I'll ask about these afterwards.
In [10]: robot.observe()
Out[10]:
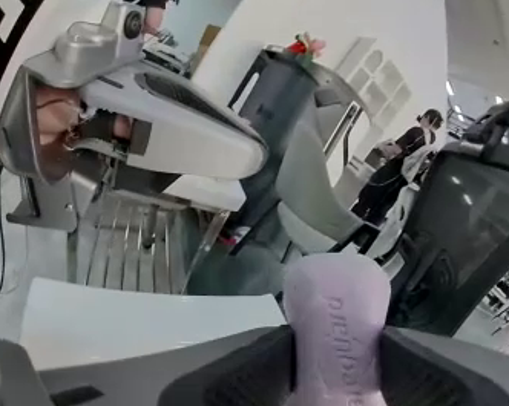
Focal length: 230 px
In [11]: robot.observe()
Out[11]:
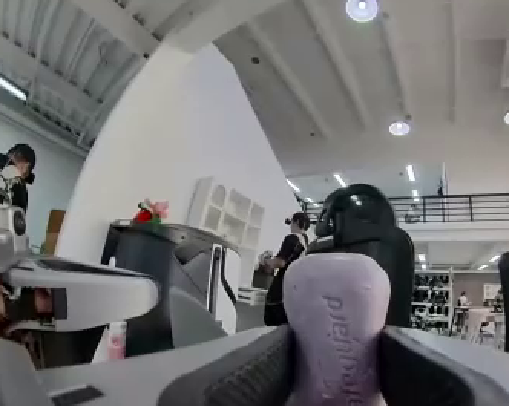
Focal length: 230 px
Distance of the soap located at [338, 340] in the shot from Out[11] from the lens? about 0.075 m
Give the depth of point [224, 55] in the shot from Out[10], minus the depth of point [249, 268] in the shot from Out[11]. -1.720 m
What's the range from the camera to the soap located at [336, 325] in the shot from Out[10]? about 0.087 m
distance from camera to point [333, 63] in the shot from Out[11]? about 4.452 m
